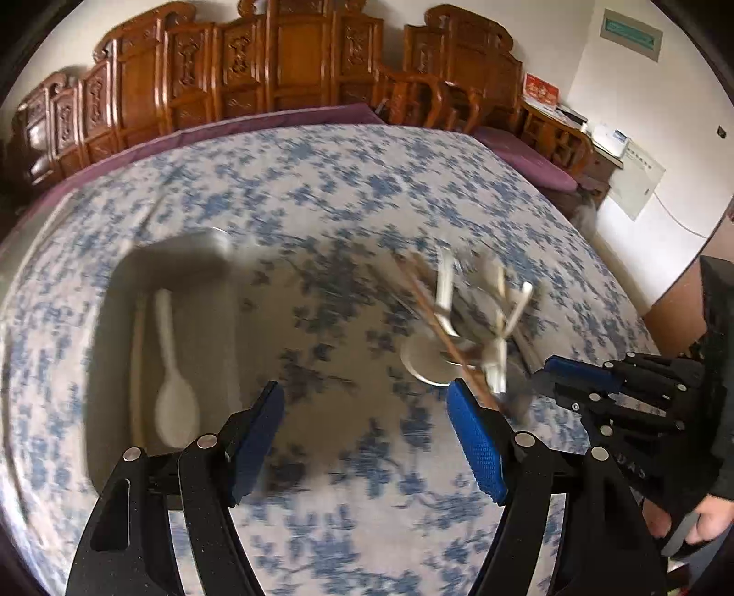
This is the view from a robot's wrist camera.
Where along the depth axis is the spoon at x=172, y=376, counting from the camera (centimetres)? 18.0 centimetres
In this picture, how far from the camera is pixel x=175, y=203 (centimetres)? 31.1 centimetres
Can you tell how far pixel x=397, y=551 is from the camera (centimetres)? 13.5 centimetres
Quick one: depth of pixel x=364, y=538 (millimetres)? 140 millimetres
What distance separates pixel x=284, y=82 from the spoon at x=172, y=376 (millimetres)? 1187 millimetres
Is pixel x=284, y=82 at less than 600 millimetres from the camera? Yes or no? no
